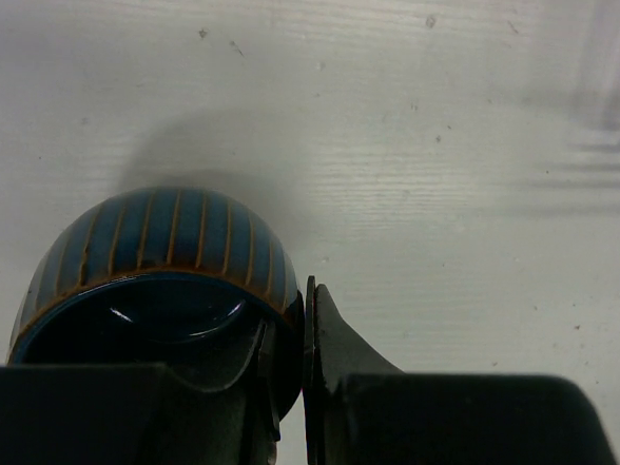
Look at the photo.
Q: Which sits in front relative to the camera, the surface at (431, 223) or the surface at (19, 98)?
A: The surface at (19, 98).
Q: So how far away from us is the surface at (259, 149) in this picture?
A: Approximately 17 centimeters.
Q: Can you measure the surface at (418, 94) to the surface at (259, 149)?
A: Approximately 7 centimeters.
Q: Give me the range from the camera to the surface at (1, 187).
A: Approximately 16 centimeters.
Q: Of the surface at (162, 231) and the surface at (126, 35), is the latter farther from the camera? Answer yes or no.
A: Yes.
